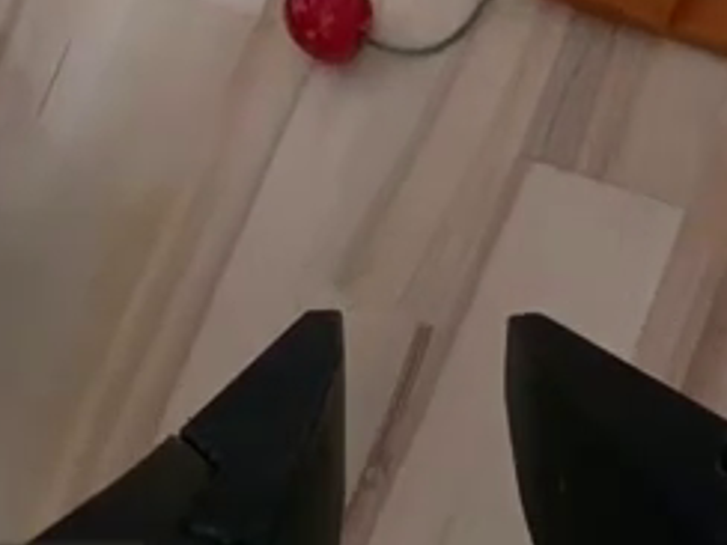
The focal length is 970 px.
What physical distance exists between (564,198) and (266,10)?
112mm

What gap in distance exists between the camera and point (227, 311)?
0.28m

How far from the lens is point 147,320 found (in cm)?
29.1

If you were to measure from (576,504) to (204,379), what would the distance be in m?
0.21

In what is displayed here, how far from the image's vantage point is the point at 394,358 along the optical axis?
265 mm

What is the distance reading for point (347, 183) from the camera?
27.8 centimetres

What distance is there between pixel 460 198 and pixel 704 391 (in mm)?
80

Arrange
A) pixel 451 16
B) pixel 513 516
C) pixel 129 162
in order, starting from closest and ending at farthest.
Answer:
pixel 513 516 → pixel 451 16 → pixel 129 162

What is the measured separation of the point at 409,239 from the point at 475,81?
0.05m

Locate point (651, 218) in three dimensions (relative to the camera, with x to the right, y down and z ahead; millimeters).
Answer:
(74, -14, 249)

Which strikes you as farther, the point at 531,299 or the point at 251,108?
the point at 251,108

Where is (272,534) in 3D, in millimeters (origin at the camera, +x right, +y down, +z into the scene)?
(-6, 16, 62)

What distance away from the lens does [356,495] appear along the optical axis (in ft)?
0.86

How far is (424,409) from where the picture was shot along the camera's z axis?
0.851 feet

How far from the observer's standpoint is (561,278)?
25.4 centimetres

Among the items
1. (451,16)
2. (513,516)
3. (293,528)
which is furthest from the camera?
(451,16)

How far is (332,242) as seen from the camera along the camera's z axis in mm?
276

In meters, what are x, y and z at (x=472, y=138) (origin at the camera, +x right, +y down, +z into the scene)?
(0.030, -0.038, 0.268)

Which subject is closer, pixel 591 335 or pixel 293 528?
pixel 293 528

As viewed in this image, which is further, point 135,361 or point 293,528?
point 135,361

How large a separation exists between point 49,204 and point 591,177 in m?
0.17

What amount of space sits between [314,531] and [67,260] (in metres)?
0.24

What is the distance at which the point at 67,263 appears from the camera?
30.4 centimetres
